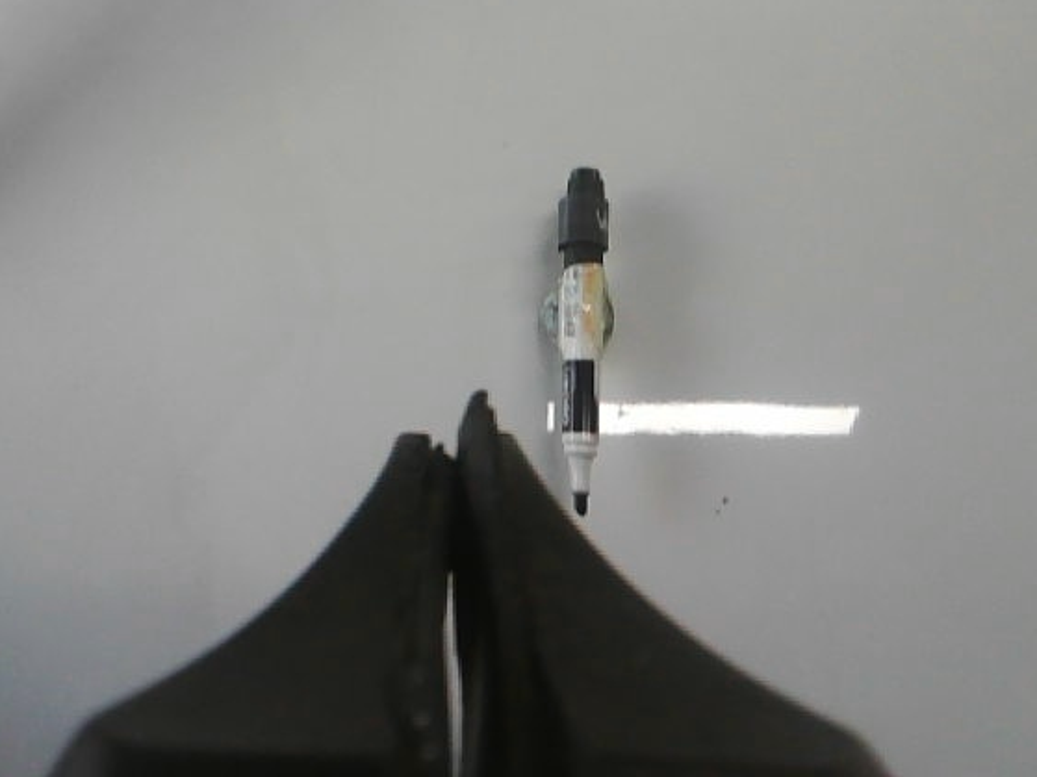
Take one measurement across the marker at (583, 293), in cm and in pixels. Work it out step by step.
Real size ~ 13.6 cm
Opposite edges: (583, 169), (583, 514)
Size in the image = 514 - 169 = 345 px
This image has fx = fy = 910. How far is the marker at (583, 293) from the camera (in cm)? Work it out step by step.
Distance = focal length * real size / size in the image = 910 * 13.6 / 345 = 35.9 cm
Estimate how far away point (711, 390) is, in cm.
37.6
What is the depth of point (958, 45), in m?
0.405
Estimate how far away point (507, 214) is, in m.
0.395
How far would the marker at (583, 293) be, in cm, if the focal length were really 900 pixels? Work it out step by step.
Distance = focal length * real size / size in the image = 900 * 13.6 / 345 = 35.5 cm
